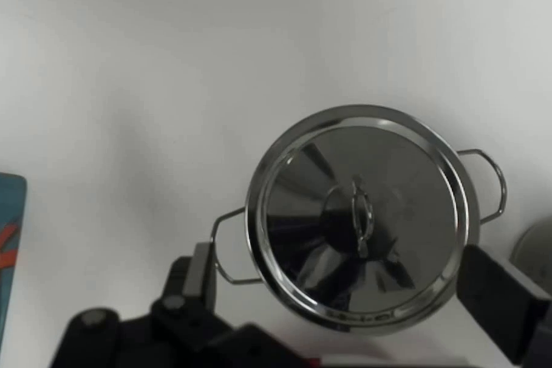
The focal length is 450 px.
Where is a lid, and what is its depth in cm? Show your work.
Position in the image: (398, 192)
Endpoints: (313, 322), (407, 114)
Apparent size = sqrt((407 - 313)**2 + (322 - 114)**2) = 228 px
Real size ~ 9.7 cm
Distance = focal length * real size / apparent size = 450 * 9.7 / 228 = 19.1 cm
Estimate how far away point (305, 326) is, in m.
0.26
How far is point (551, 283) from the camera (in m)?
0.20
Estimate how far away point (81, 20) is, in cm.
26.8
